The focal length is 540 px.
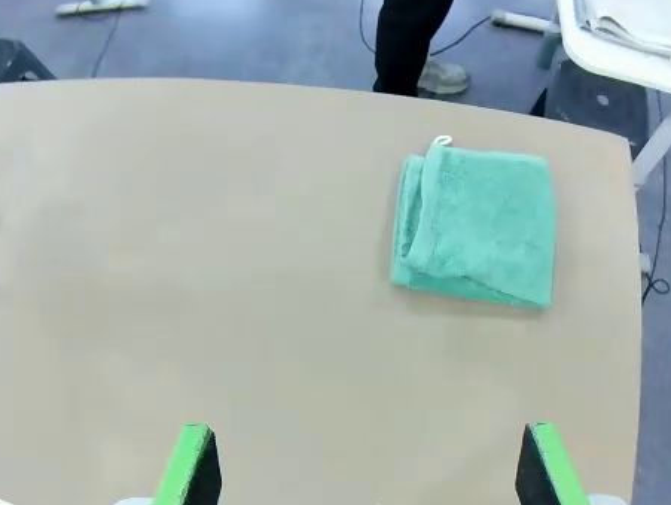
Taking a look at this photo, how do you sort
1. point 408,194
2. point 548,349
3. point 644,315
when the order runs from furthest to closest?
point 644,315 > point 408,194 > point 548,349

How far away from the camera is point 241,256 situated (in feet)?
1.99

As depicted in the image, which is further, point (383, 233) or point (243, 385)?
point (383, 233)

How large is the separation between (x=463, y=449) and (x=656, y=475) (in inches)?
46.01

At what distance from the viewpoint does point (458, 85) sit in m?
1.78

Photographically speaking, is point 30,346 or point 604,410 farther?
point 30,346

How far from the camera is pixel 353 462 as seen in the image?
508mm

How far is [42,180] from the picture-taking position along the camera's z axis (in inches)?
26.51

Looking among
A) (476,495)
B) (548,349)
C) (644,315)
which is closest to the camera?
(476,495)

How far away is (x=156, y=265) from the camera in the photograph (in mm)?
608

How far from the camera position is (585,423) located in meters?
0.51

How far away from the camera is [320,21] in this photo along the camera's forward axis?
78.26 inches

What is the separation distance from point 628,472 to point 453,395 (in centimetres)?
21.6

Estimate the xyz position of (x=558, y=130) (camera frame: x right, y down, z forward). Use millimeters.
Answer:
(292, -166, 658)

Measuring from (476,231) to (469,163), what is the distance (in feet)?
0.31

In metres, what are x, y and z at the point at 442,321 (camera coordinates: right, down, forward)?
(0.114, 0.072, 0.562)

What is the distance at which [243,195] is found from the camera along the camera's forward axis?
63.8cm

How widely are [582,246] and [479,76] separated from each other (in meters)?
1.42

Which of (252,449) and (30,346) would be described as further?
(30,346)

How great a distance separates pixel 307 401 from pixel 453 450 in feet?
0.52

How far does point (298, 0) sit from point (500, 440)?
78.60 inches

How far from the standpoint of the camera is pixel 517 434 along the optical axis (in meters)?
0.51

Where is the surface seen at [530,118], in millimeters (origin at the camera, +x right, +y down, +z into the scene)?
(255, -181, 667)
